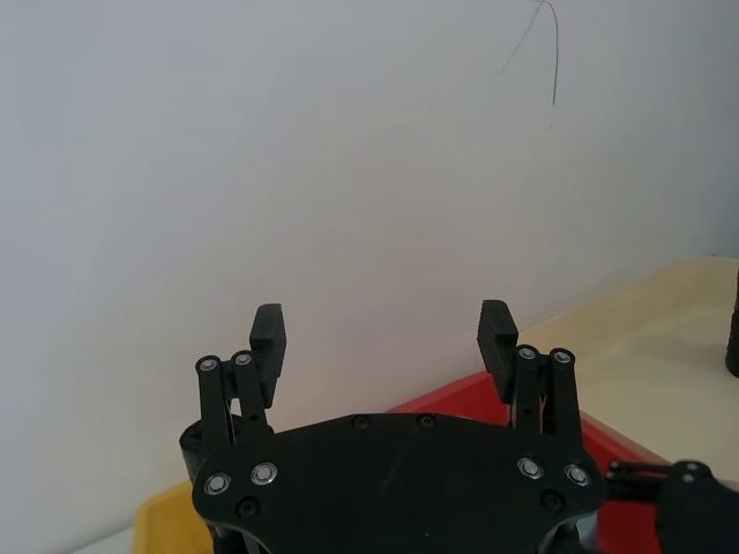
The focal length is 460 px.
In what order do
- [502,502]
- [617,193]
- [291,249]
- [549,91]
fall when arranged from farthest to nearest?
[617,193]
[549,91]
[291,249]
[502,502]

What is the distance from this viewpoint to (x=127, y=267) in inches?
15.07

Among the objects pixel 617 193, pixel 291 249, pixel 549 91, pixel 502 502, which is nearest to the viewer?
pixel 502 502

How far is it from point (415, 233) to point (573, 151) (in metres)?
0.239

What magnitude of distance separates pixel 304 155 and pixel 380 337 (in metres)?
0.212

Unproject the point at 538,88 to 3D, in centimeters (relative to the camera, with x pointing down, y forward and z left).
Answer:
(-21.6, 51.1, -19.3)

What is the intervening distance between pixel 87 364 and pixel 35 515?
16.6 centimetres

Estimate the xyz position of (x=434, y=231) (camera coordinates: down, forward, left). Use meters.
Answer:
(-0.053, 0.508, -0.074)

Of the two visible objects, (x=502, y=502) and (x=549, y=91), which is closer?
(x=502, y=502)

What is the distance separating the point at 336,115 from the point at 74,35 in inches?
8.25

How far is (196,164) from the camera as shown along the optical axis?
15.21 inches

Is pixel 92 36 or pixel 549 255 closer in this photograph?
pixel 92 36

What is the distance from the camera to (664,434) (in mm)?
466

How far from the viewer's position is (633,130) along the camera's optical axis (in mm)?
593

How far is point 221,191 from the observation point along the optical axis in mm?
400

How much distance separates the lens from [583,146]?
564 mm

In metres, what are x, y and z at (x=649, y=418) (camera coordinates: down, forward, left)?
(0.152, 0.490, -0.306)

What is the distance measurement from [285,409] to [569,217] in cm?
42.5

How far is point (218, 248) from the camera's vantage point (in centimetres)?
41.2

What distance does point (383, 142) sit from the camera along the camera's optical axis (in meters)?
0.451

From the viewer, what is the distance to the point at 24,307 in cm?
35.4

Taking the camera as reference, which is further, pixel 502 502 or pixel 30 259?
pixel 30 259

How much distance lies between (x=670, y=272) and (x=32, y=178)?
0.726 metres
